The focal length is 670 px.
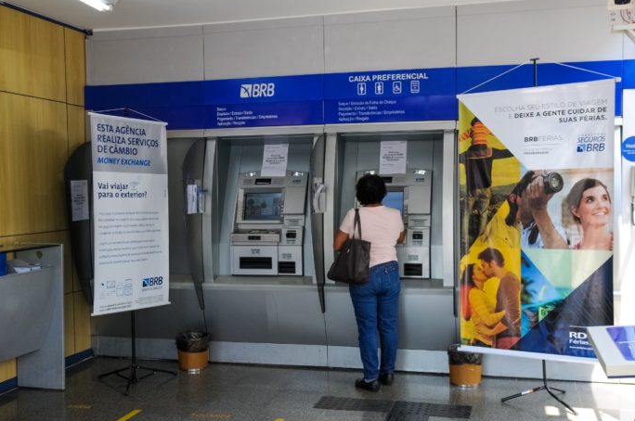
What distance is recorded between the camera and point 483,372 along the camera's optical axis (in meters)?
5.14

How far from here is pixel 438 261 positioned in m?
5.35

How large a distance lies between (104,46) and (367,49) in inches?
93.3

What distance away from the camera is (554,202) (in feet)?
13.4

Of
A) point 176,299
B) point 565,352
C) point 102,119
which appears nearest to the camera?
point 565,352

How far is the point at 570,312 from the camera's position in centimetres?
402

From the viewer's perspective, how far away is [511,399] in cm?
461

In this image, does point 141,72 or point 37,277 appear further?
point 141,72

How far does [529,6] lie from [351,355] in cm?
306

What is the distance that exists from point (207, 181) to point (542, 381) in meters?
3.10

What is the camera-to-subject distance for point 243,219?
5.69 metres

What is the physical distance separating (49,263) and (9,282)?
48cm

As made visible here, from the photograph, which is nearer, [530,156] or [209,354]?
[530,156]

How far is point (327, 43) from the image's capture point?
213 inches

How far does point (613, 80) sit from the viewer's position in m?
3.90

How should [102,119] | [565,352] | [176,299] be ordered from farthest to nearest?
[176,299]
[102,119]
[565,352]

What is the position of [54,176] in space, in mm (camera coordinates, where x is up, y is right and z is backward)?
(280, -2177, -5553)

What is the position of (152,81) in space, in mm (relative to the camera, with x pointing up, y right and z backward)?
(1129, -1435, -5835)

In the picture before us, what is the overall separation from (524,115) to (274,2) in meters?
2.15

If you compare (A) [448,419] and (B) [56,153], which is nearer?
(A) [448,419]

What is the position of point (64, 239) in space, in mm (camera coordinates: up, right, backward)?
(-248, -2148, -5694)

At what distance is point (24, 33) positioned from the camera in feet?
17.4

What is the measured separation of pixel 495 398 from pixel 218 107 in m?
3.19
